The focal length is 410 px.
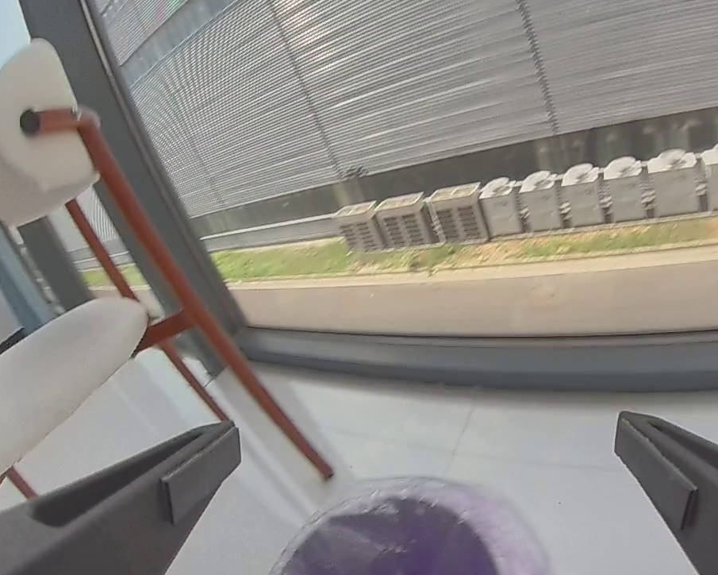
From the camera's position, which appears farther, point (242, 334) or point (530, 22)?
point (242, 334)

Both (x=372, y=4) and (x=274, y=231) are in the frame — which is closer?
(x=372, y=4)

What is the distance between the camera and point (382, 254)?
0.79 metres

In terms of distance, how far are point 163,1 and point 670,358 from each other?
1171mm

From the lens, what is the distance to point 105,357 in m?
0.47

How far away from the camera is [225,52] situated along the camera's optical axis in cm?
71.0

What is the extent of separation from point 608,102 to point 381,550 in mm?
570

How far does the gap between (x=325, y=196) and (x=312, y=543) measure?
1.913 feet

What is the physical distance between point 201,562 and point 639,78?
1011 millimetres

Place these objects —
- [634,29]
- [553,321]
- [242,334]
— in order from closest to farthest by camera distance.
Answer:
[634,29]
[553,321]
[242,334]

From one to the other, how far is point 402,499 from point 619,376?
42.3cm

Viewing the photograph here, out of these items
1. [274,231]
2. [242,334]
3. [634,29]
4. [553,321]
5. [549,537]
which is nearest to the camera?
[634,29]

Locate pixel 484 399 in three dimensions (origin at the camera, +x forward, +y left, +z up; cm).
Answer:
(72.6, -22.2, -20.7)

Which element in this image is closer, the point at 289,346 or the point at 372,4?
the point at 372,4

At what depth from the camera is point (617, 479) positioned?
486 mm

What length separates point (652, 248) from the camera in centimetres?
50.7

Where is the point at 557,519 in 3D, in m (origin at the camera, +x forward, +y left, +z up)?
(0.489, -0.253, -0.324)

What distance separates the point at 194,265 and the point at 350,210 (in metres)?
0.57

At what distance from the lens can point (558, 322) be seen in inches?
26.66

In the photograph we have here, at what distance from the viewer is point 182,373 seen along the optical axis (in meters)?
0.87

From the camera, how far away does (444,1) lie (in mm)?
457

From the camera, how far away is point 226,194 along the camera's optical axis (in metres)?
0.95

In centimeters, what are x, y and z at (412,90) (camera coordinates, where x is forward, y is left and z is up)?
(55.9, -7.2, 28.7)
